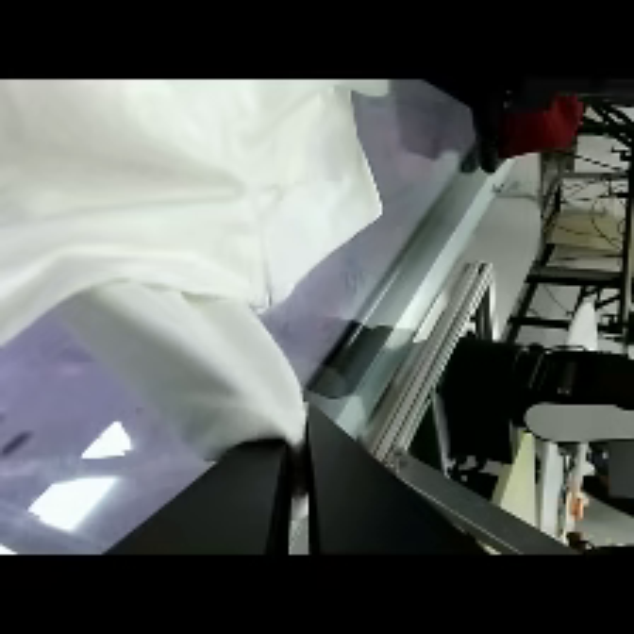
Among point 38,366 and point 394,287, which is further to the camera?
point 394,287

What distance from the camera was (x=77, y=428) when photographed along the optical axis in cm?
34.3

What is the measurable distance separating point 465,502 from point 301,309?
0.752 feet

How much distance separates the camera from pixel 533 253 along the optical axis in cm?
113.9

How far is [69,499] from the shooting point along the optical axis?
34.2cm

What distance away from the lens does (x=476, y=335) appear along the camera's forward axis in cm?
86.5

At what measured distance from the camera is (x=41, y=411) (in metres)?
0.324

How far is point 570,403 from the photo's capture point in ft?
2.282

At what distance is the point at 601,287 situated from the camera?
326.7 cm

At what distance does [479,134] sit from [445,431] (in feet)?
1.108

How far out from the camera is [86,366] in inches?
13.50

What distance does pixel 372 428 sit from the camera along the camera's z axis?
650mm

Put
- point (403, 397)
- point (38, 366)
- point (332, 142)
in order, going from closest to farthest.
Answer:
point (38, 366) < point (332, 142) < point (403, 397)

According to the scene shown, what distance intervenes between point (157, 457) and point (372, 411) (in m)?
0.274

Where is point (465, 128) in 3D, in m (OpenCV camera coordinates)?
(0.184, -0.216, 0.735)

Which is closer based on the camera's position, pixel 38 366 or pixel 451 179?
pixel 38 366

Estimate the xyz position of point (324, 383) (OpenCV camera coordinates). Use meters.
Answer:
(0.024, 0.047, 0.572)

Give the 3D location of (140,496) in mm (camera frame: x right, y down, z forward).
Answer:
(-89, 97, 389)

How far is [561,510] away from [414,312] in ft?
4.745

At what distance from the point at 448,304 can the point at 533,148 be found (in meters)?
0.194

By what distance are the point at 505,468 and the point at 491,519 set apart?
49.9 centimetres

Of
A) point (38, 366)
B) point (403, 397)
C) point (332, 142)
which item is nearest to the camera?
point (38, 366)
